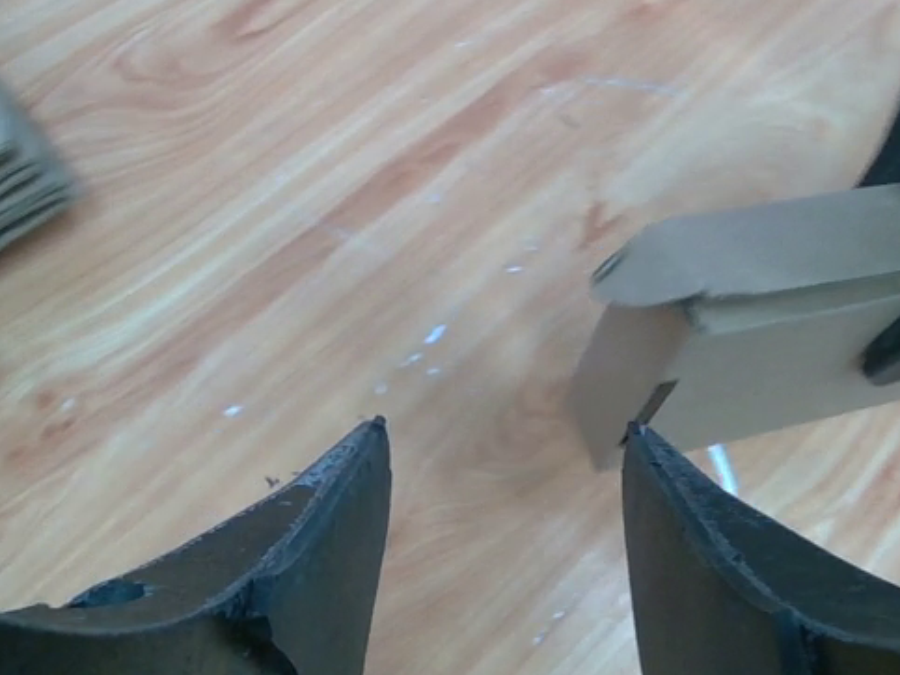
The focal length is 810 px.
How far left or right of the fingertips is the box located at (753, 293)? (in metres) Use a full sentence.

The off-center distance of the box located at (753, 293) from the gripper centerline is 0.046 metres right.

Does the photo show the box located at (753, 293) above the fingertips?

Yes.

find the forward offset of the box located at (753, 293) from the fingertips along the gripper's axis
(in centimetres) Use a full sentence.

Along where the gripper points, the separation between its tips and the box located at (753, 293) is 2.3 centimetres.

